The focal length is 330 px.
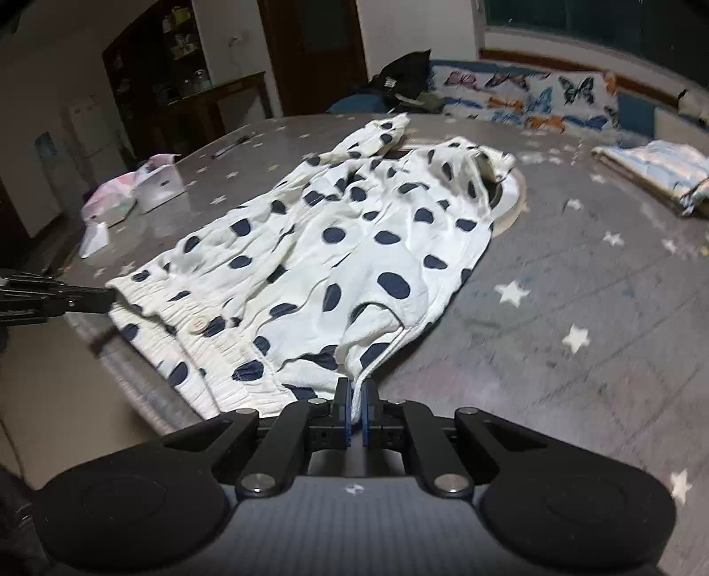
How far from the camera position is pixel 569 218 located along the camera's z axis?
27.9 cm

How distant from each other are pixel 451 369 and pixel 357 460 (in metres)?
0.076

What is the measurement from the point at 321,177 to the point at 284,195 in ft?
0.156

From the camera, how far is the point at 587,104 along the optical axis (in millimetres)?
1178

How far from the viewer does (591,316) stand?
0.193 meters

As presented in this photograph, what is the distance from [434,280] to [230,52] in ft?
10.366

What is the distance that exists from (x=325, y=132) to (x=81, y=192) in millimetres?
4463

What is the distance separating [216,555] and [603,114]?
2055 mm

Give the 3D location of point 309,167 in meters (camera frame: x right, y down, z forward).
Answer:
(-0.058, -0.187, 0.410)

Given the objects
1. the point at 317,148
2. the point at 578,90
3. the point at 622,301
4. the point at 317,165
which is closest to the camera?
the point at 622,301

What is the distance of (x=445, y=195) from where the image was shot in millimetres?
311

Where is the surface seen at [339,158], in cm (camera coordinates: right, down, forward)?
(-1.9, -20.4, 41.8)

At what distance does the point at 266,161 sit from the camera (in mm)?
506

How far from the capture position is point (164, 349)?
211mm

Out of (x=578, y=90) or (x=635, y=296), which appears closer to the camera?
(x=635, y=296)

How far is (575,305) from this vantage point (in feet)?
0.661

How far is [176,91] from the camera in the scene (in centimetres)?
272.0

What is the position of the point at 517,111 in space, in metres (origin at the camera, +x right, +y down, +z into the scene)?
(0.891, -1.070, 1.407)

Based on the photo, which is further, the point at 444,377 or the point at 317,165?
the point at 317,165

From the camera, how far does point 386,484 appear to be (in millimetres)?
58

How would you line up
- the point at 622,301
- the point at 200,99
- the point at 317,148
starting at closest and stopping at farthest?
the point at 622,301 → the point at 317,148 → the point at 200,99

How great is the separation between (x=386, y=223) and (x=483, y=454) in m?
0.233

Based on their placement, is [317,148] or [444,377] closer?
[444,377]
